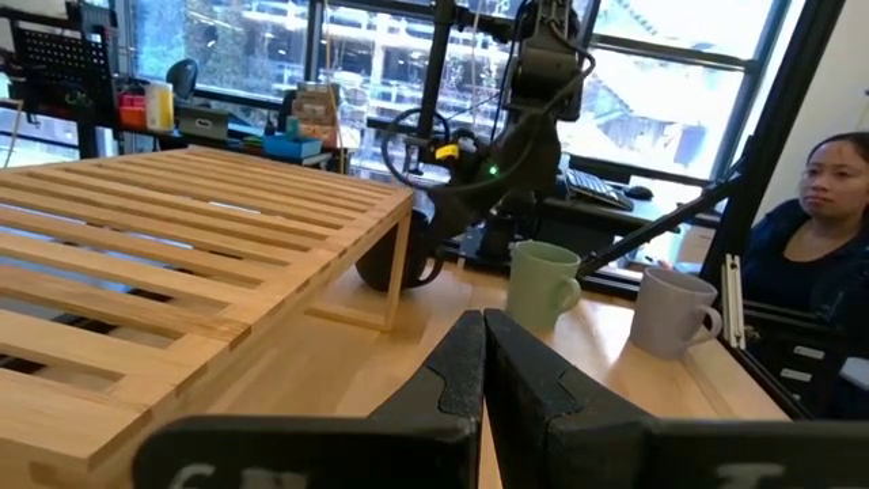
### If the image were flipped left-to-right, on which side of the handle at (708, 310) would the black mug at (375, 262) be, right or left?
right

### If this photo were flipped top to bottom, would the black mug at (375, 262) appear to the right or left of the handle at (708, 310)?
left

